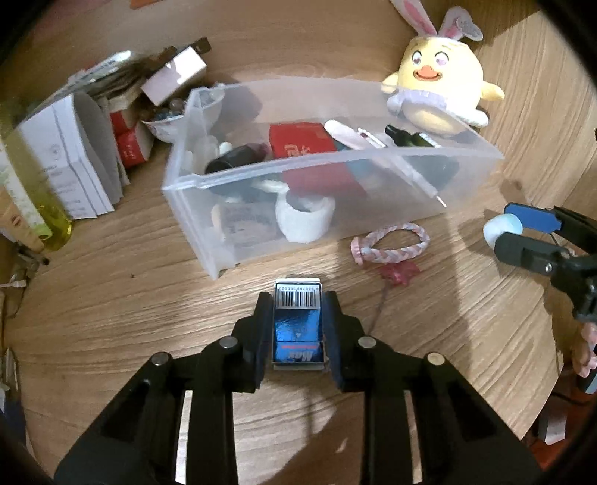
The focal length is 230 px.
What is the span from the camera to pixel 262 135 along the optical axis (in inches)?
9.12

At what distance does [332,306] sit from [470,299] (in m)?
0.12

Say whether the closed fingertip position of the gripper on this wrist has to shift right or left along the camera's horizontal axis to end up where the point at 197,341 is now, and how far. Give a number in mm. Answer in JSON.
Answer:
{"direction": "left", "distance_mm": 59}

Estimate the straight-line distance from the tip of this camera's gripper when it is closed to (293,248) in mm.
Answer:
38

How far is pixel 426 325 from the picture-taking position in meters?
0.13

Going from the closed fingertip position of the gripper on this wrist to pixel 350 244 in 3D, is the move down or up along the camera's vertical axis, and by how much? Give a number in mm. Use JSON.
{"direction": "up", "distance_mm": 33}

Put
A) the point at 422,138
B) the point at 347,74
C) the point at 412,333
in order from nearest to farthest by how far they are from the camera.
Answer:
the point at 412,333 → the point at 422,138 → the point at 347,74

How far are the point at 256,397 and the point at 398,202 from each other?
0.15m

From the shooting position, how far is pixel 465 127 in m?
0.17

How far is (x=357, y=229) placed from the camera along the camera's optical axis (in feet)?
0.53

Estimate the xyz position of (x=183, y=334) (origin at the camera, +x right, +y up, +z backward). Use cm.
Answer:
(-7.0, -5.6, -11.8)

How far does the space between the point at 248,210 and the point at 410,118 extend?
257mm

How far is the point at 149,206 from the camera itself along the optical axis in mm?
181

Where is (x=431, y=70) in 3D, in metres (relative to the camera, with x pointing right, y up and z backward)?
(0.192, 0.247, -0.219)

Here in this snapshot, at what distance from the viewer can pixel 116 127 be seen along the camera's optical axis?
159 millimetres

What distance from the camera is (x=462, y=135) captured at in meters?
0.17

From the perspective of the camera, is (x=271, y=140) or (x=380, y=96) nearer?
(x=271, y=140)

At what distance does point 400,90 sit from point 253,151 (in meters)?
0.21

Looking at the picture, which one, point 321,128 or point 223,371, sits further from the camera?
point 321,128

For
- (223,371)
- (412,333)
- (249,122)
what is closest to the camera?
(223,371)

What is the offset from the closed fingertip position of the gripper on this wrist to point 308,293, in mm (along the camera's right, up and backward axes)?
(6, 6, 4)

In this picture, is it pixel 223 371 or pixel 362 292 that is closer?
pixel 223 371

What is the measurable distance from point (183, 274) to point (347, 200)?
11.8 centimetres

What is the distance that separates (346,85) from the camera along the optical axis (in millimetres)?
208

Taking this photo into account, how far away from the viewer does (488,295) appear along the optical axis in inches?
5.38

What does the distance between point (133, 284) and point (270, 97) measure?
0.21 m

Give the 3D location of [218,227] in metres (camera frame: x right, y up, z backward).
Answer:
(-0.040, 0.007, -0.111)
